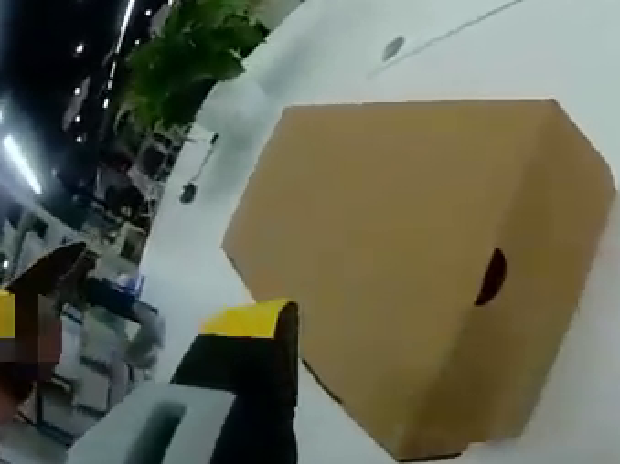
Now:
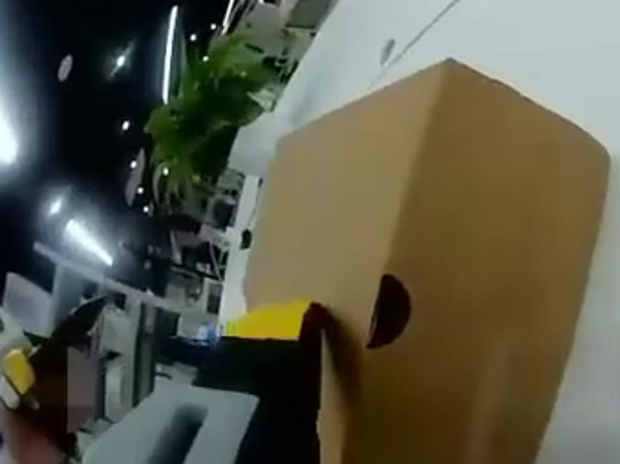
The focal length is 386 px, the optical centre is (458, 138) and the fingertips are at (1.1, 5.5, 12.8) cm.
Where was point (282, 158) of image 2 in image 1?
[289, 131]
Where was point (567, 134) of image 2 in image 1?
[597, 164]
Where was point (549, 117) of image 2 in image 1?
[591, 151]
